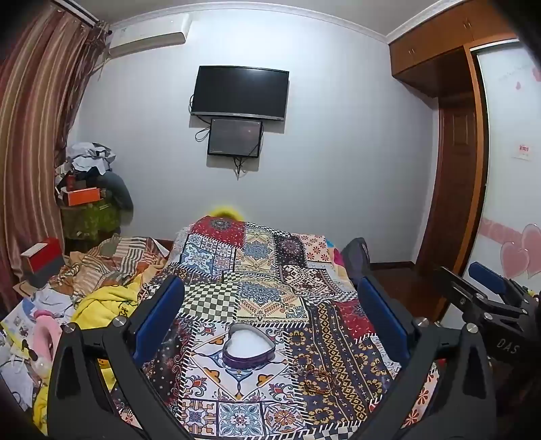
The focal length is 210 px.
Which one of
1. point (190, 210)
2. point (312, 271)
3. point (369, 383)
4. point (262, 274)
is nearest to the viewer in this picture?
point (369, 383)

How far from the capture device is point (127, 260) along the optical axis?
2.886 ft

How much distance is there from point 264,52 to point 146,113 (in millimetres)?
1109

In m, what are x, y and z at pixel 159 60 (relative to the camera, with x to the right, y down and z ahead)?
(-0.987, -1.385, 1.231)

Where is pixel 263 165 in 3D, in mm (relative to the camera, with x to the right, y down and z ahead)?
(-62, -415, 1590)

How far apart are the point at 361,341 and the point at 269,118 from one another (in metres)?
1.49

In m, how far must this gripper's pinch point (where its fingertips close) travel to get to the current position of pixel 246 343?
0.31

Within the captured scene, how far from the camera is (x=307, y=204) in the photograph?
1714 mm

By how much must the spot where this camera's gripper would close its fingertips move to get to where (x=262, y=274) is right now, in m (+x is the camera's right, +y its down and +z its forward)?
(-0.032, 0.179, 0.644)

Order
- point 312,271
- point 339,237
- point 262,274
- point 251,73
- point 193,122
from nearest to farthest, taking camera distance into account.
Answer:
point 262,274
point 312,271
point 251,73
point 193,122
point 339,237

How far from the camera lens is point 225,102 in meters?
1.36

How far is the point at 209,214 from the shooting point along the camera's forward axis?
1652 millimetres

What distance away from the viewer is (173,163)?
150.3 centimetres

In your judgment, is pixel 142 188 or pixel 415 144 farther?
pixel 415 144

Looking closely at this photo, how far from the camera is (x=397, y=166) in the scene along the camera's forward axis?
1.70m

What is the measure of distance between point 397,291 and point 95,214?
2.62m

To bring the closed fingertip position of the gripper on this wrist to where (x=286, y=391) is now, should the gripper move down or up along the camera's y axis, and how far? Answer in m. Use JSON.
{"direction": "down", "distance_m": 0.258}

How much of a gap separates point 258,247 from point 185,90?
140.3 centimetres

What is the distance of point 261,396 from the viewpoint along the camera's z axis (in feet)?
0.78

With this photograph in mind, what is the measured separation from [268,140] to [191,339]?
1.47 metres

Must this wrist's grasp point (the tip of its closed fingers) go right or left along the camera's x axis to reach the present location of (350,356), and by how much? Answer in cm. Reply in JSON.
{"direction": "right", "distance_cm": 16.2}

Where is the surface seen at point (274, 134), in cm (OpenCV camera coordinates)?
(2.2, -65.4, 153.2)

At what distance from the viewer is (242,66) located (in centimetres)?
129.8

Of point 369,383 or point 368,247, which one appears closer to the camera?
point 369,383

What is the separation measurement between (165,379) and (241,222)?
0.82 m

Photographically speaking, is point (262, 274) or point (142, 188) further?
point (142, 188)

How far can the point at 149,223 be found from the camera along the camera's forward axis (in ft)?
5.27
